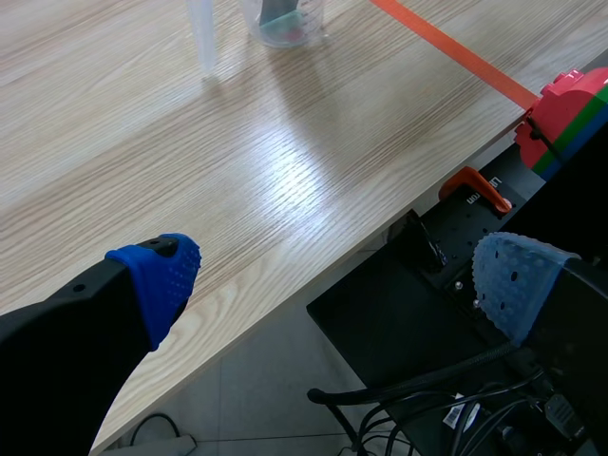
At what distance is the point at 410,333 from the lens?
469 mm

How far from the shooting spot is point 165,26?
0.384m

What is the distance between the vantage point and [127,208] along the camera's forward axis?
0.295 metres

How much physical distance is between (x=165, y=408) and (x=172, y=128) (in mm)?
815

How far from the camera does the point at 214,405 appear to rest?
90.9cm

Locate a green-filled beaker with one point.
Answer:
(284, 19)

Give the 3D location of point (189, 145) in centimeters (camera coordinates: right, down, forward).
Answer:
(-10.0, -7.7, 31.8)

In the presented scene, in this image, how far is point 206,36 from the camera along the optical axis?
1.040ft

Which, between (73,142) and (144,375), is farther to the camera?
(73,142)

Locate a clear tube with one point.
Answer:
(203, 37)

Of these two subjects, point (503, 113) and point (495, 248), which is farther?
point (503, 113)

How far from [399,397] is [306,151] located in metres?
0.308

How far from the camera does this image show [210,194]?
297 millimetres

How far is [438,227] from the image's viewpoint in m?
0.509

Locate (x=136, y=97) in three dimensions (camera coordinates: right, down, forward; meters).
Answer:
(-0.158, -0.129, 0.344)

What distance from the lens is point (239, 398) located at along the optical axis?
2.992ft

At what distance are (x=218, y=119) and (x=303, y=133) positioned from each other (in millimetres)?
78

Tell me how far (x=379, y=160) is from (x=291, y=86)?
111 mm

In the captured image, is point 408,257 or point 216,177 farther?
point 408,257
